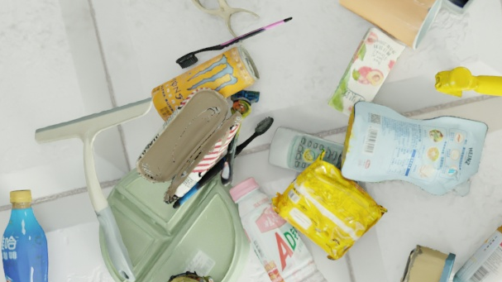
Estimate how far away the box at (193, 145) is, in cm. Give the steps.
Edge pixels: (230, 99), (151, 182)
Real span ~ 15.5 cm
Span in the image = sqrt((230 - 151)**2 + (182 - 99)**2) = 115 px
Focal length ~ 760 px
Distance from the camera = focal length * real span / span in the image = 760 * 15.5 / 115 = 102.4 cm
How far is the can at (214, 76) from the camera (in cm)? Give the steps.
Edge pixels: (155, 109), (253, 60)
Real span ~ 15.3 cm
Span in the image = sqrt((253 - 155)**2 + (109 - 60)**2) = 110 px
Distance from the camera = focal length * real span / span in the image = 760 * 15.3 / 110 = 105.7 cm
